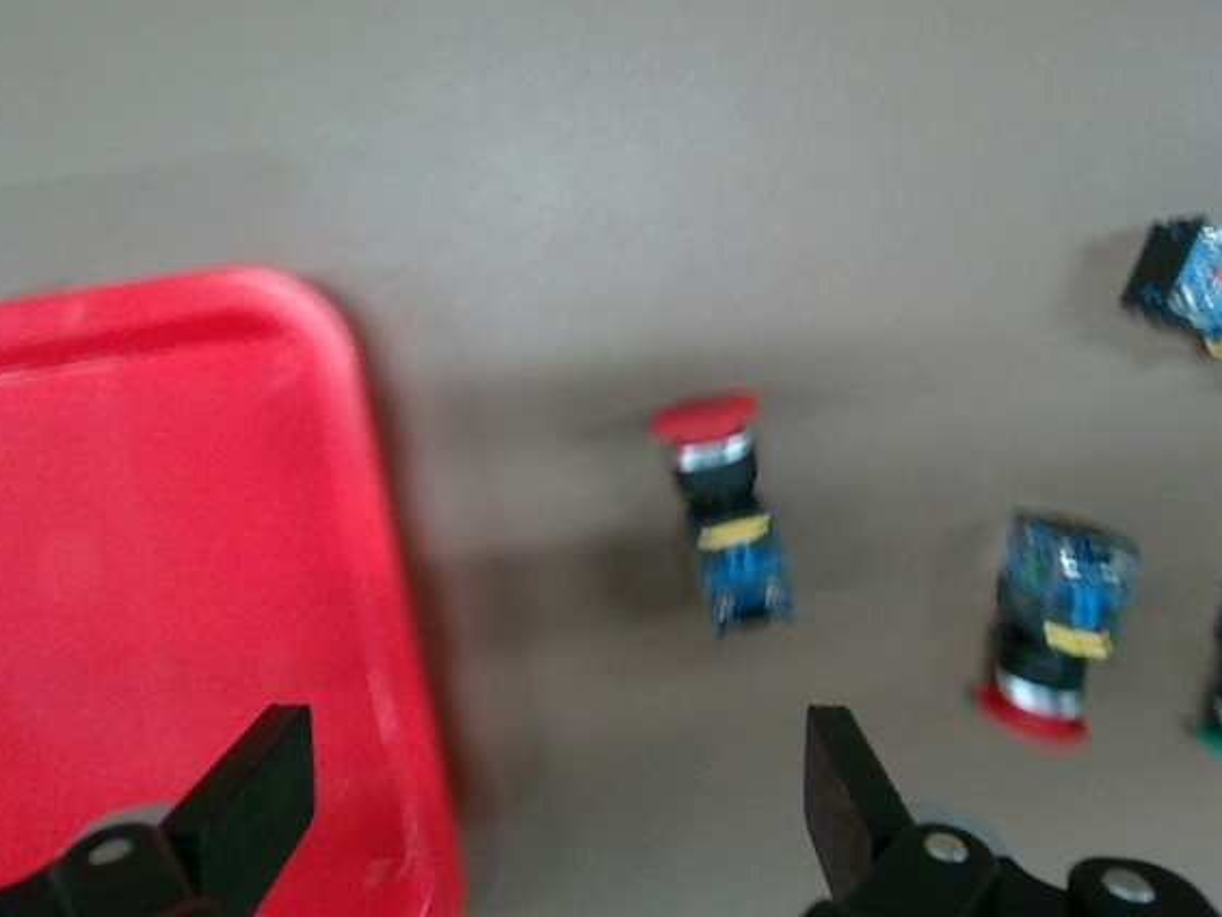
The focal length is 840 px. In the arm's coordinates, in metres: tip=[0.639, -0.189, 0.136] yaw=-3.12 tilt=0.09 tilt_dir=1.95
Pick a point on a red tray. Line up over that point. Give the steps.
Red tray: pixel (158, 554)
Where the gripper would land: (574, 506)
Offset right in the picture ≈ -0.154 m
Offset up in the picture ≈ -0.013 m
Picture right, in the arm's axes = (cos(yaw), sin(yaw)) = (cos(-3.12), sin(-3.12)) = (-1.000, -0.022)
Picture up, in the arm's axes = (-sin(yaw), cos(yaw)) = (0.022, -1.000)
Move = offset right * picture right + offset up * picture up = -0.154 * (-1.000, -0.022) + (-0.013) * (0.022, -1.000) = (0.154, 0.016) m
Goal = tip + move = (0.639, -0.189) + (0.154, 0.016) = (0.793, -0.173) m
Distance to move = sqrt(0.154^2 + 0.016^2) = 0.155 m
Already lined up (within 0.02 m)? 0.155 >= 0.02, so no
